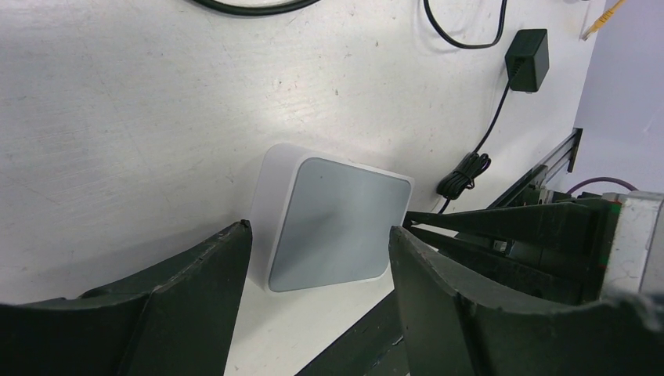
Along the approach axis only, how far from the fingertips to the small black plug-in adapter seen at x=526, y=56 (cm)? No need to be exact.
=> 21 cm forward.
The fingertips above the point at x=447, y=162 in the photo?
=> No.
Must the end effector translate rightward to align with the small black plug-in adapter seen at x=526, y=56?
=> Yes.
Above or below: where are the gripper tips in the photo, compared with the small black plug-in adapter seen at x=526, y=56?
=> Below.
